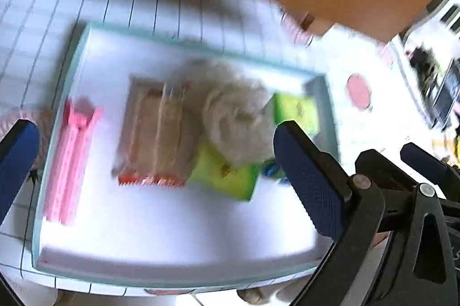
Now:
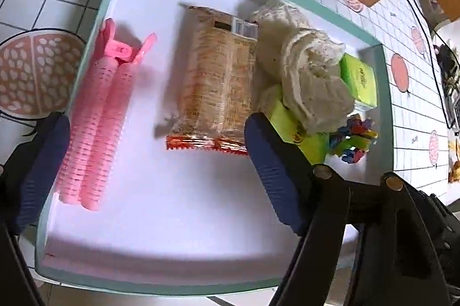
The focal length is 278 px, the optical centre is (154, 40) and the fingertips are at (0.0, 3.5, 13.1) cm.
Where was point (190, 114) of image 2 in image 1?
[132, 161]
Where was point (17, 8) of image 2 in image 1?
[9, 91]
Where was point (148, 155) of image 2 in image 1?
[107, 190]
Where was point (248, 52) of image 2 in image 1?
[176, 110]
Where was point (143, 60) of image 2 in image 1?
[96, 125]
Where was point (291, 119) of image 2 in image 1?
[216, 158]
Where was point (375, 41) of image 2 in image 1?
[316, 73]
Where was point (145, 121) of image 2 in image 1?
[103, 167]
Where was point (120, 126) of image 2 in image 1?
[83, 173]
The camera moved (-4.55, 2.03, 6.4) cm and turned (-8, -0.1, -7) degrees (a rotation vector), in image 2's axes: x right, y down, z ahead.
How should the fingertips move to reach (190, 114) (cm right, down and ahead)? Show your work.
In image 1: (132, 161)
Lens distortion: small
Without the rotation = (132, 161) rotated by (8, 0.1, 7) degrees = (122, 114)
Disparity in x = 122 - 190 = -68 px
Pixels from centre = 122 - 154 = -32 px
Depth = (focal length * move right - pixels from centre * move ahead) / disparity = (278 * (-4.55) - (-32) * 6.4) / (-68) = (-1264.9 - (-204.8)) / (-68) = -1060.1 / (-68) = 15.6 cm
Right of the camera: about 2.1 cm
Down from the camera: about 4.3 cm
From the fingertips = (right, down, depth) - fingertips = (2.1, 4.3, 15.6) - (0.0, 3.5, 13.1) = (2.1, 0.8, 2.5) cm
Would the fingertips close on that exact spot? no
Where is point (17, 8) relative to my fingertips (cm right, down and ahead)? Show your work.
In image 1: (9, 91)
Lens distortion: too large to triangulate
Depth by eye: about 17.1 cm
Right of the camera: about -9.3 cm
Down from the camera: about -2.1 cm
From the fingertips = (right, down, depth) - fingertips = (-9.3, -2.1, 17.1) - (0.0, 3.5, 13.1) = (-9.3, -5.6, 4.0) cm
Would the fingertips close on that exact spot? no
